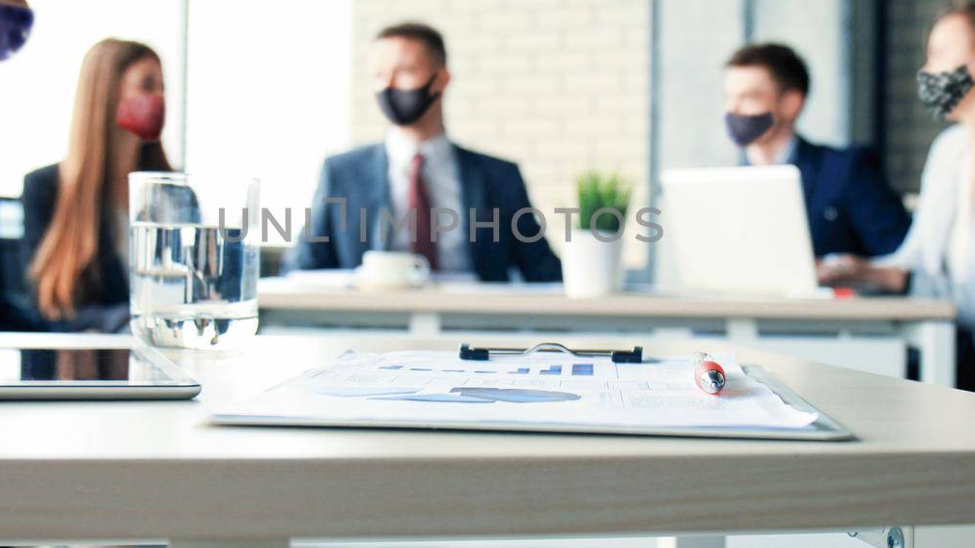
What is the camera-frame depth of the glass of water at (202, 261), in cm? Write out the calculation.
Opposite edges: (191, 175), (191, 350)
True span across the line of sight ≈ 12.7 cm
Apparent span = 350 − 175 = 175 px
Focal length ≈ 1250 px
Distance = focal length × true span / apparent span = 1250 × 12.7 / 175 = 90.7 cm
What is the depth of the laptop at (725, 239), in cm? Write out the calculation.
Opposite edges: (654, 245), (812, 245)
True span across the line of sight ≈ 30.3 cm
Apparent span = 812 − 654 = 158 px
Distance = focal length × true span / apparent span = 1250 × 30.3 / 158 = 239.7 cm
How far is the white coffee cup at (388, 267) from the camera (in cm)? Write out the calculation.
Opposite edges: (355, 272), (431, 274)
True span across the line of sight ≈ 14.9 cm
Apparent span = √((431 − 355)² + (274 − 272)²) = 76 px
Distance = focal length × true span / apparent span = 1250 × 14.9 / 76 = 245.1 cm
